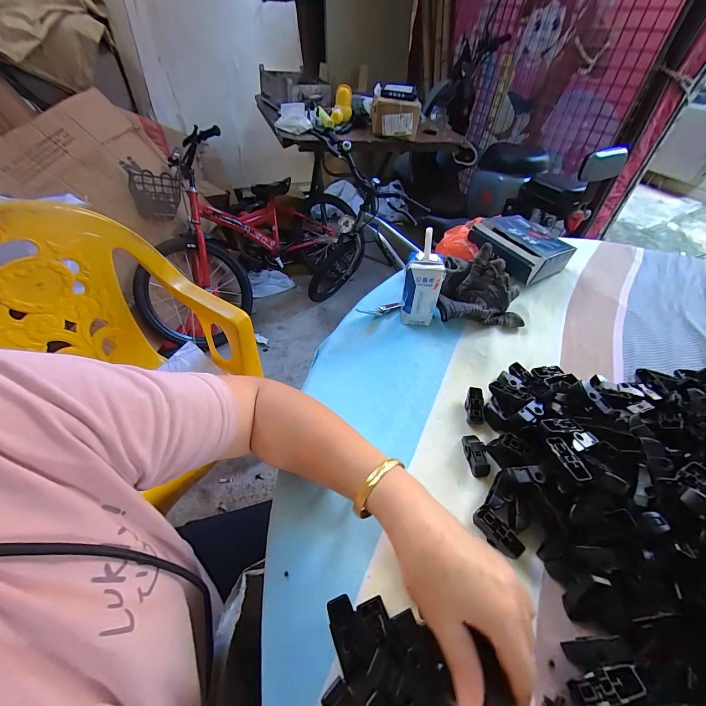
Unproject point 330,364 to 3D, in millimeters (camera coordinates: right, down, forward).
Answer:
(-31, 15, 447)

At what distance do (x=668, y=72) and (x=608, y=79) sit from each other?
26.6 centimetres

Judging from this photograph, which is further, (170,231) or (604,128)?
(604,128)

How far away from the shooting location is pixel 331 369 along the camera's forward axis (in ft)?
1.45

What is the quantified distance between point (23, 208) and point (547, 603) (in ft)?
3.73

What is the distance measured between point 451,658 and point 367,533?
0.11 meters

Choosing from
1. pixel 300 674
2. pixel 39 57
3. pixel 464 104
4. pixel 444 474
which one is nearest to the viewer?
pixel 300 674

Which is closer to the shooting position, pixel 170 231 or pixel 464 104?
pixel 170 231

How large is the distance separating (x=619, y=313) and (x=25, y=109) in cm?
273.9

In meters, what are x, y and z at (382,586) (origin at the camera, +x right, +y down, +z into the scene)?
(0.026, 0.200, 0.274)

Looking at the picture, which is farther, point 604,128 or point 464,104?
point 464,104

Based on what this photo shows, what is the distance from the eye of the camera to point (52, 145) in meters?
1.37

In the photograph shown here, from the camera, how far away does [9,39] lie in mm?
1537

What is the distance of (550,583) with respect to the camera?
0.917 ft

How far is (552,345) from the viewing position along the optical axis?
476 millimetres

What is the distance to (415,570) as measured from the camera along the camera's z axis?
0.679ft

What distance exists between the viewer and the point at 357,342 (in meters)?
0.47

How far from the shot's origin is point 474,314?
0.49m

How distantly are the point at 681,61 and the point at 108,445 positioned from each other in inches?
117.06

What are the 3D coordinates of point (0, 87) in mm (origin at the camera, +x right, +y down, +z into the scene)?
(-1756, -1327, 1599)

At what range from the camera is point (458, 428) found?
0.38 m

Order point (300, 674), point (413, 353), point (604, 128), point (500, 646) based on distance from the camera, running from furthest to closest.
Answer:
point (604, 128), point (413, 353), point (300, 674), point (500, 646)

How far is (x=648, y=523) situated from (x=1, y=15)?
9.852 ft
